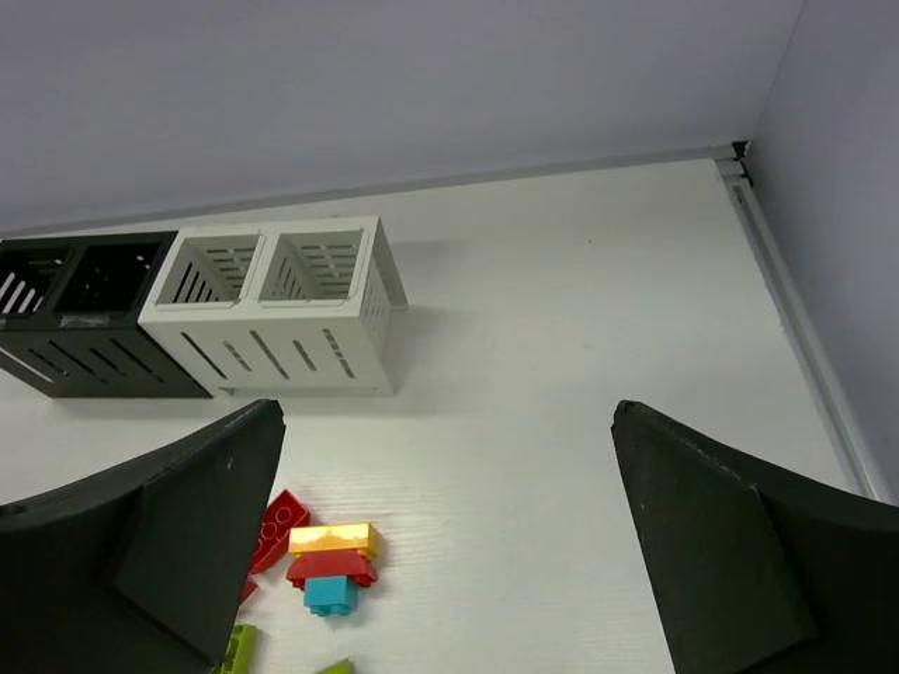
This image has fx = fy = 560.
what sideways direction should the small green brick near (242, 642) move in to be centred in the image horizontally? Right
As seen in the picture, which way should the gripper move horizontally to close the gap between itself and the yellow brick near (339, 537)? Left
Which direction on screen, down or up, brings the yellow brick near (339, 537) to the small green brick near (242, 642)? Down
